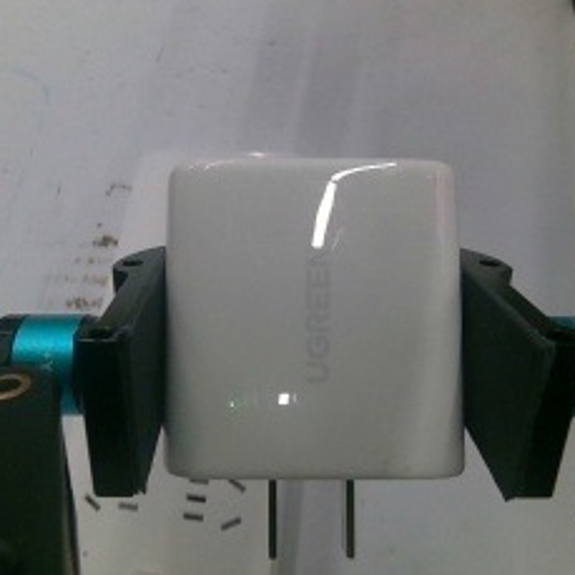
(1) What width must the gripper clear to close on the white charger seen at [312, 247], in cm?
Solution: About 4.9cm.
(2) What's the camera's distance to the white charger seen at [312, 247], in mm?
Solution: About 92mm.
